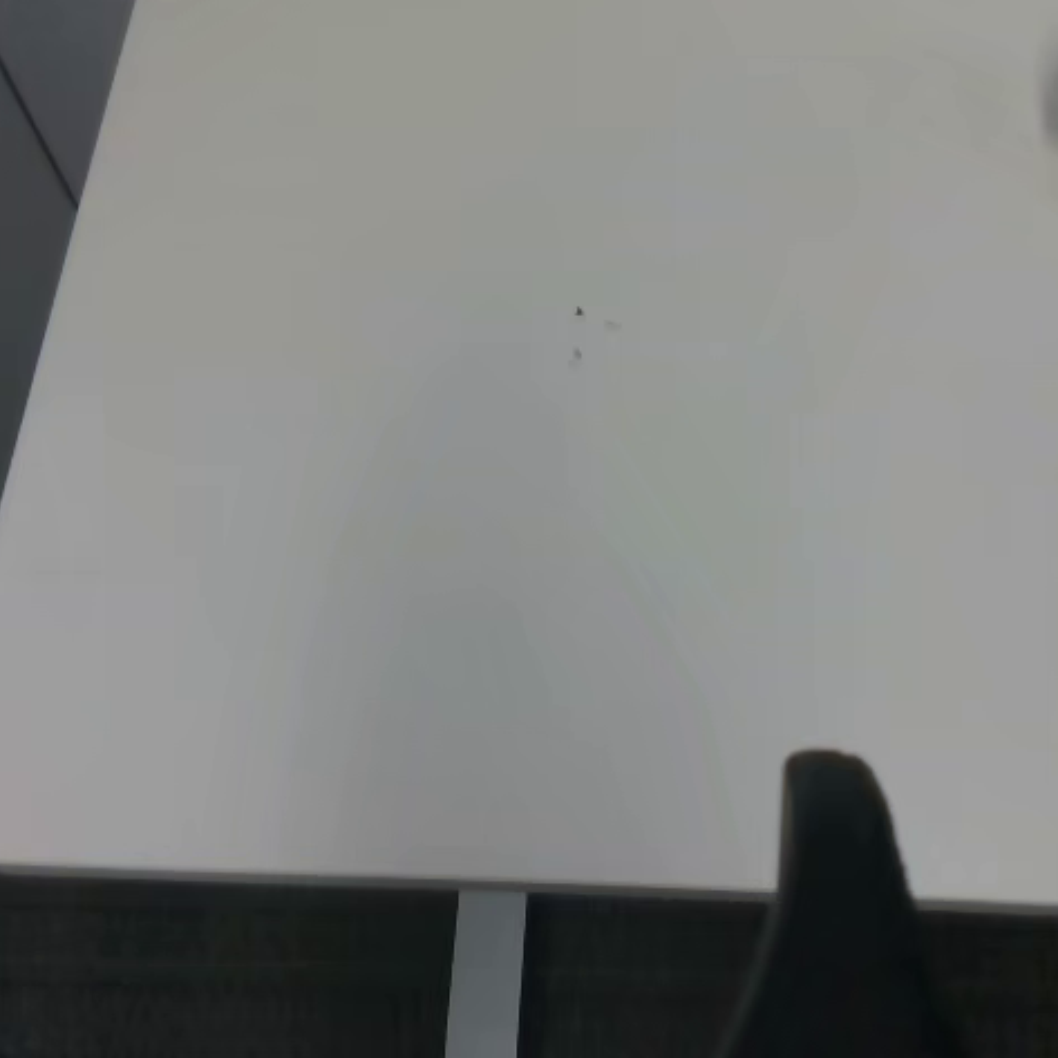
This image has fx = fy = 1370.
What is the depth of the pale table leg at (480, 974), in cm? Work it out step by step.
Real size ≈ 5.9 cm
Endpoints: (452, 972), (521, 977)
Size in pixels = sqrt((521 - 452)^2 + (977 - 972)^2) = 69 px
Depth = focal length * real size / size in pixels = 1370 * 5.9 / 69 = 117.1 cm
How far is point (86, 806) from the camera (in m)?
0.478
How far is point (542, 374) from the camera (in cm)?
55.5
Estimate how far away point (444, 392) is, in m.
0.552
